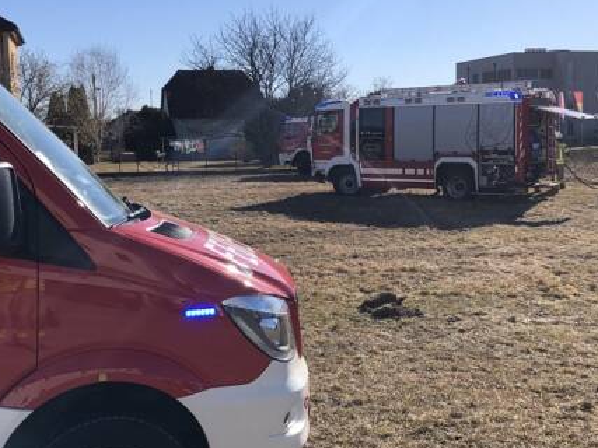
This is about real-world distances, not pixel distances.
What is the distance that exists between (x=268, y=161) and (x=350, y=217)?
28.8 m

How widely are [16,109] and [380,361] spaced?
382 centimetres

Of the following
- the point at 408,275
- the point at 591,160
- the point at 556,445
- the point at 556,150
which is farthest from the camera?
the point at 591,160

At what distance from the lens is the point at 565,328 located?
23.5 feet

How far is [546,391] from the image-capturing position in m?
5.47

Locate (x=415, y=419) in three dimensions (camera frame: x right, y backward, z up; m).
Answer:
(0.78, -5.01, -1.30)

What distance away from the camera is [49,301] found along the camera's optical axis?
9.88ft

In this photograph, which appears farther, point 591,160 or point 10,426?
point 591,160

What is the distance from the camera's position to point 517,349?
21.5ft

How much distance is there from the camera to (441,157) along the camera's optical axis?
19009 mm

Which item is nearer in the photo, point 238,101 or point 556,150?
point 556,150

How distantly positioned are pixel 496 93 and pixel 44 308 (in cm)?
1677

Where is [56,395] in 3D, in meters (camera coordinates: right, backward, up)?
(-0.96, -3.04, -0.68)

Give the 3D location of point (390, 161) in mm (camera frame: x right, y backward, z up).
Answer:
(2438, -19873, 1668)

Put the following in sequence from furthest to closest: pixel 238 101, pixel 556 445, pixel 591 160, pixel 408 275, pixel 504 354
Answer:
pixel 238 101 → pixel 591 160 → pixel 408 275 → pixel 504 354 → pixel 556 445

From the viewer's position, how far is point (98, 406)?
3.19 meters

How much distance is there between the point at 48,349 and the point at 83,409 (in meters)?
0.33

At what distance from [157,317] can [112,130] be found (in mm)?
61594

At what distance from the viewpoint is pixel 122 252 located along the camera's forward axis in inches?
123

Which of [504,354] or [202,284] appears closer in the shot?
[202,284]

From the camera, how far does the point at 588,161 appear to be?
31.7 m

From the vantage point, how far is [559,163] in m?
21.4

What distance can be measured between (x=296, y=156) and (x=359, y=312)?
990 inches
